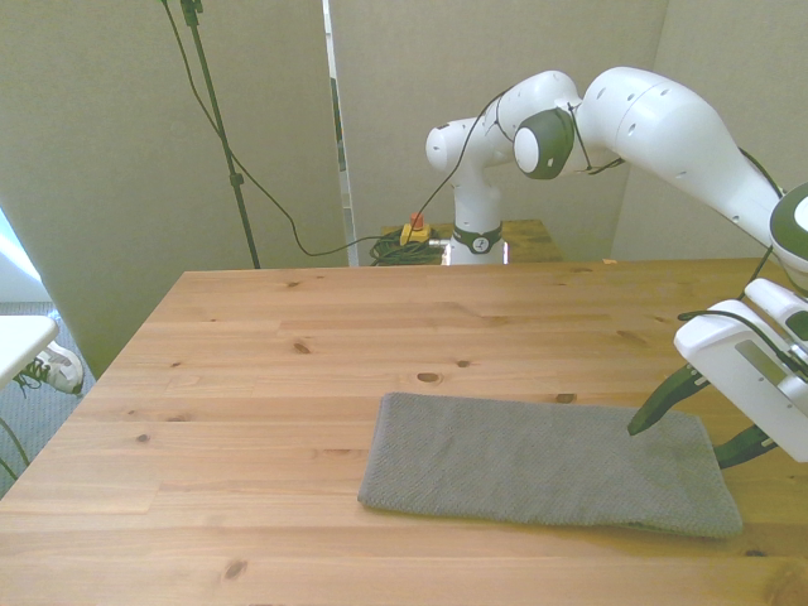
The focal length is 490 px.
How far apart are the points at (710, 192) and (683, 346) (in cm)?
27.2
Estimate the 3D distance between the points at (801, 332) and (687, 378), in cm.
10.3
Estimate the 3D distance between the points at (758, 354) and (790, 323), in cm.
4.5
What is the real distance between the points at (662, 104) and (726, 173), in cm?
12.1
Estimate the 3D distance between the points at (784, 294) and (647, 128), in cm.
28.5
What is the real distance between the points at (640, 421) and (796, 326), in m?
0.169
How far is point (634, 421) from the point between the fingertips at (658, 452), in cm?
4.9
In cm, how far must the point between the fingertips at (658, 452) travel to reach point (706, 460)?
5.0
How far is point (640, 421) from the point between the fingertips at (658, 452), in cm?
5.2
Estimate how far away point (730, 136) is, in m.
0.609
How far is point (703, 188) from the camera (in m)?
0.639
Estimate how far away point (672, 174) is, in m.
0.638
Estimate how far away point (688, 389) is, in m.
0.500
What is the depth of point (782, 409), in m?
0.486
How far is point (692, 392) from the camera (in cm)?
50.1
